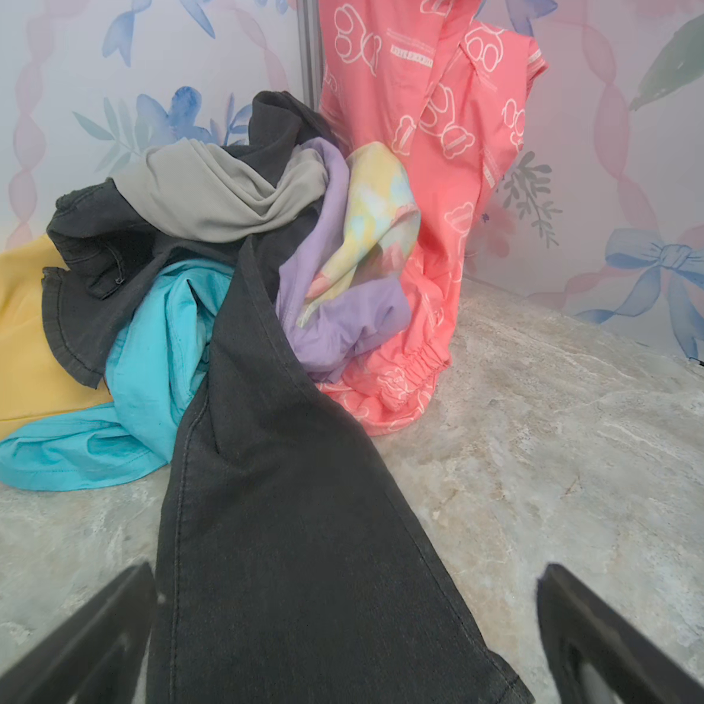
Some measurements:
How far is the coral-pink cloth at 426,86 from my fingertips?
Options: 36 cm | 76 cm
36 cm

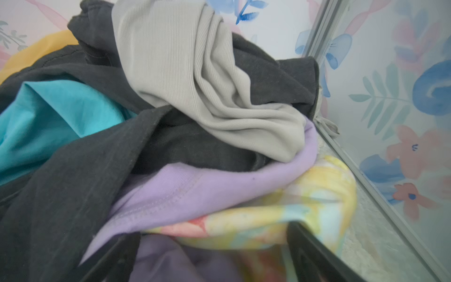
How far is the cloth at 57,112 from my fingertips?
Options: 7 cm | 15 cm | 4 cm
15 cm

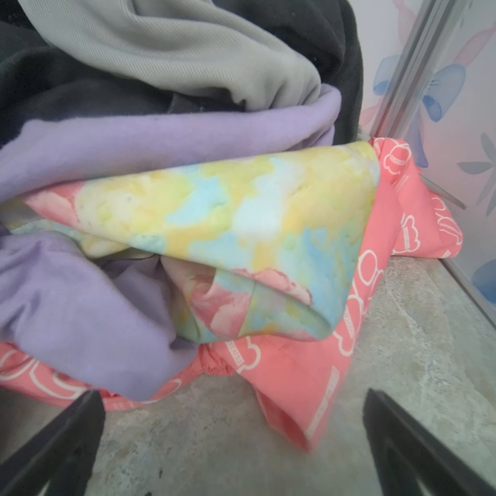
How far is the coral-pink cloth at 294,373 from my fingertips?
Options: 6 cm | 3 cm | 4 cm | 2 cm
6 cm

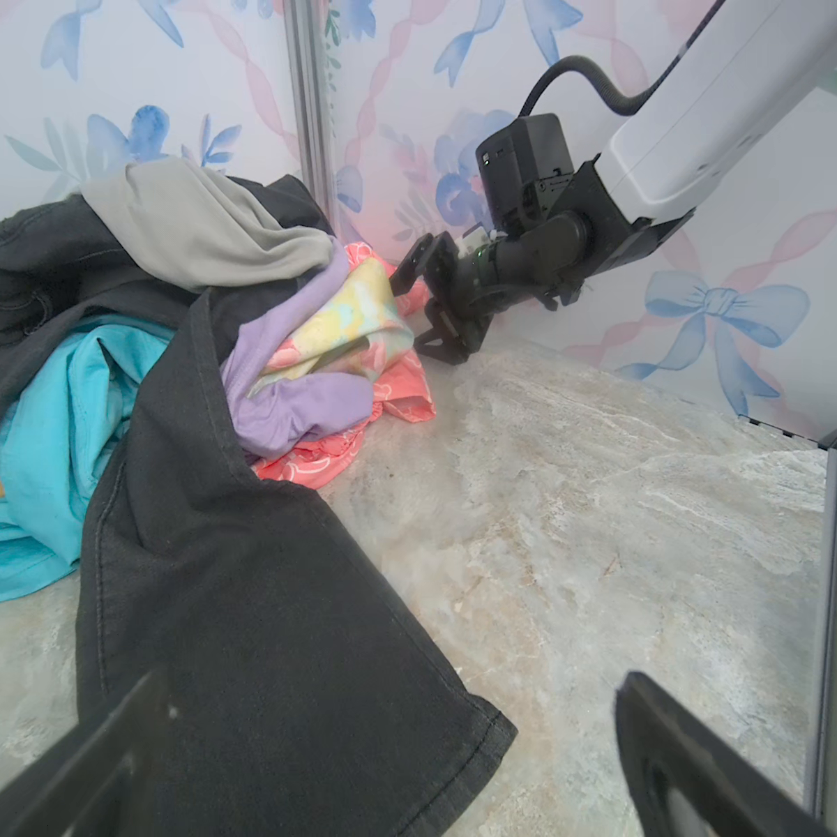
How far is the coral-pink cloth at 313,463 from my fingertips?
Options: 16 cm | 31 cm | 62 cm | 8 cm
31 cm

